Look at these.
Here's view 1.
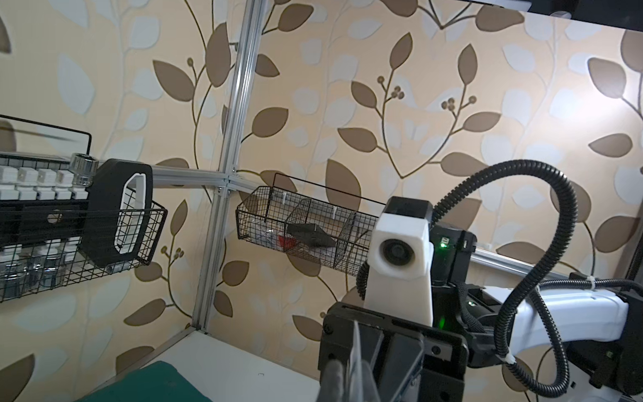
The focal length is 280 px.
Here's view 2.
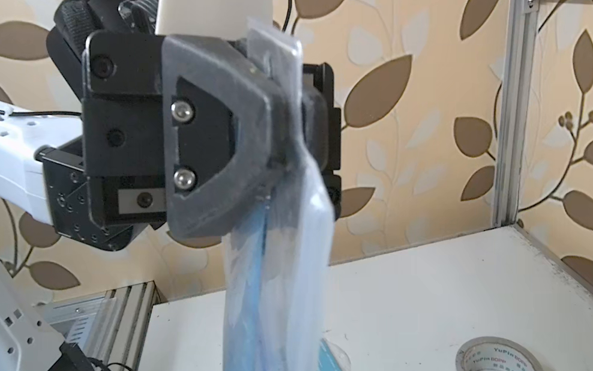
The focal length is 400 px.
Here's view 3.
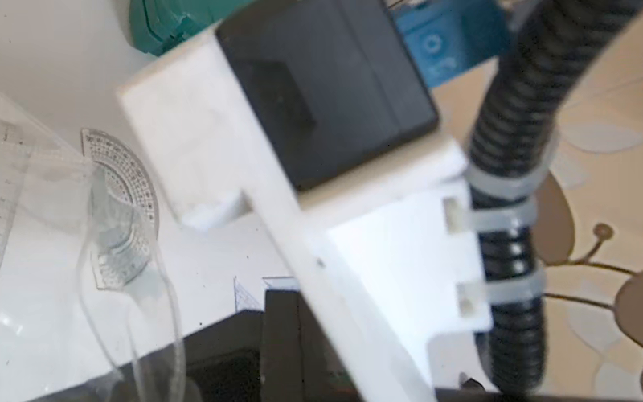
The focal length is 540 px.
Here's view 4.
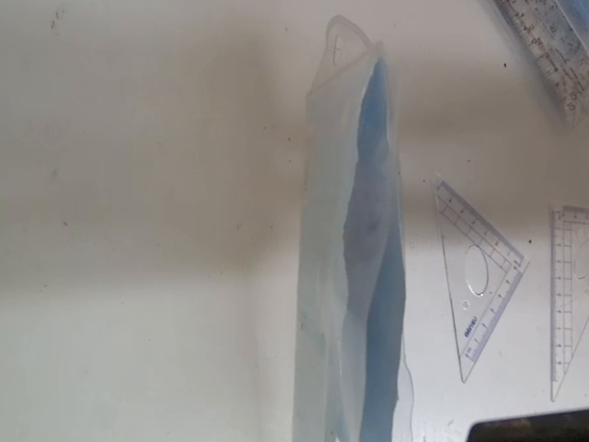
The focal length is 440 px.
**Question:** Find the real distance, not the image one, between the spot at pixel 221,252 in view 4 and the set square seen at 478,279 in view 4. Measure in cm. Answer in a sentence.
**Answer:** Measured in 3D, the distance from the spot at pixel 221,252 in view 4 to the set square seen at 478,279 in view 4 is 15.0 centimeters.

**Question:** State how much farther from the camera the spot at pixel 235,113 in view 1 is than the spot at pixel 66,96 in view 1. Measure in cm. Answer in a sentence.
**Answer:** The spot at pixel 235,113 in view 1 sits deeper in the scene than the spot at pixel 66,96 in view 1, by 35.0 centimeters.

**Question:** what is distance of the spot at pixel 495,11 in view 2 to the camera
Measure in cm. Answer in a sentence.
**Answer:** The depth at the spot at pixel 495,11 in view 2 is 70.3 centimeters.

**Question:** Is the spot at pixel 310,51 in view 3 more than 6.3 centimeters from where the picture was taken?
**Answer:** Yes

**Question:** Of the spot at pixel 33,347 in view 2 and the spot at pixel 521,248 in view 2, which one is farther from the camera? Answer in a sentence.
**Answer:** Seen from the camera, of the spot at pixel 521,248 in view 2 and the spot at pixel 33,347 in view 2 the further one is the spot at pixel 521,248 in view 2.

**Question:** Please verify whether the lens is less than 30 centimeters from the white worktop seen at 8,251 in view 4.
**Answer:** Yes

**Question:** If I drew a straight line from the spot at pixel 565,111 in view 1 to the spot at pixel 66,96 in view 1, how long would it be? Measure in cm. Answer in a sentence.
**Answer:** The spot at pixel 565,111 in view 1 and the spot at pixel 66,96 in view 1 sit about 93.9 centimeters from each other.

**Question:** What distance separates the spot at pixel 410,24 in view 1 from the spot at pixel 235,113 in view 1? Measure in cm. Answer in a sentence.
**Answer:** Going straight from the spot at pixel 410,24 in view 1 to the spot at pixel 235,113 in view 1 covers 50.0 centimeters.

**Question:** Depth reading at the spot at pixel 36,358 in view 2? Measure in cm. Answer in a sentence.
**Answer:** By my estimate, the spot at pixel 36,358 in view 2 is 41.9 centimeters from the camera.

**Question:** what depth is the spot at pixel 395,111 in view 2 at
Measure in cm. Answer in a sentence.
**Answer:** The z-distance from the camera to the spot at pixel 395,111 in view 2 is 74.4 centimeters.

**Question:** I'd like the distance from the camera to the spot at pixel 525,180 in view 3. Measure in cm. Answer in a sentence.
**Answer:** Looking through the camera, the spot at pixel 525,180 in view 3 is about 11.7 centimeters away.

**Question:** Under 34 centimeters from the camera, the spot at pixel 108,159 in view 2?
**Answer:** Yes

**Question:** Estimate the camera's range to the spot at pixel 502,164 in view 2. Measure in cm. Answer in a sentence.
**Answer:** From where the picture was taken, the spot at pixel 502,164 in view 2 is about 80.5 centimeters away.

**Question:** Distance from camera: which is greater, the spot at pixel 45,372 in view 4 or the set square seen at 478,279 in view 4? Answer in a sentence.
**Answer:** Measured from the camera, the farther of the spot at pixel 45,372 in view 4 and the set square seen at 478,279 in view 4 is the set square seen at 478,279 in view 4.

